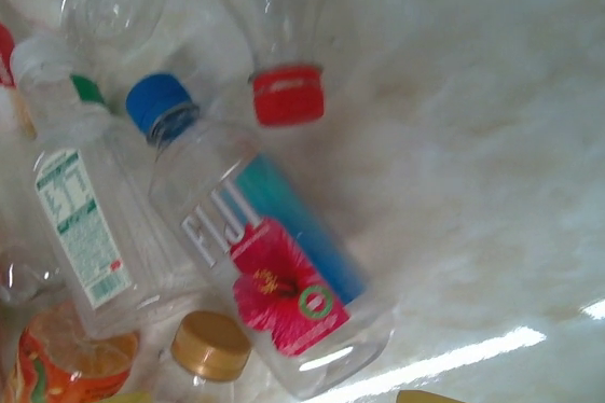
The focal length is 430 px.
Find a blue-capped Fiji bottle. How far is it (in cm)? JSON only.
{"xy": [308, 308], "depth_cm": 16.5}
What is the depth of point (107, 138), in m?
0.203
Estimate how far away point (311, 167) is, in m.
0.215
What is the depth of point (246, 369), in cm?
24.8
